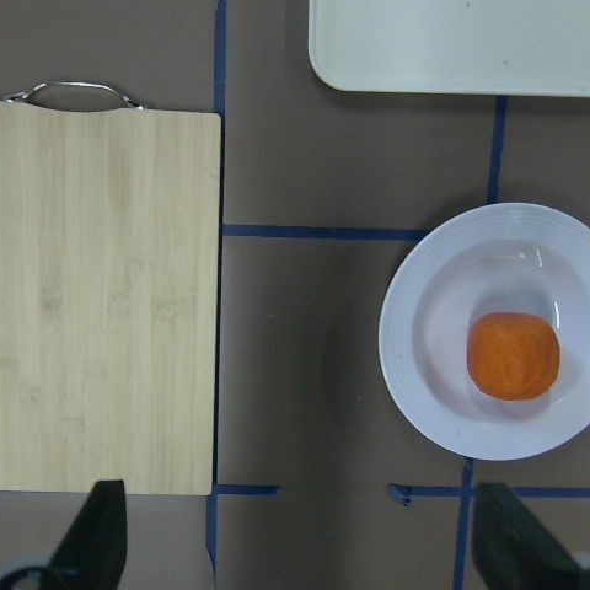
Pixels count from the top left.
Question: How far do I shift left or right to line up with the white round plate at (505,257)? Roughly is fine.
Answer: Close to 21 cm right.

Question: What's the horizontal offset of the orange from the tool tip in this view? Roughly is fine.
Answer: Roughly 20 cm right.

Question: How far ahead of the fingertips is the orange, measured along the gripper's pointing direction? Roughly is fine.
Answer: Close to 30 cm.

Question: Please report the up or down distance, in the wrist camera image, between the gripper's pointing line and the white round plate. Roughly is fine.
Answer: 5 cm up.

Question: How far is the white round plate in front of your fingers, counting only the direction they point? Roughly is fine.
Answer: 34 cm or so.

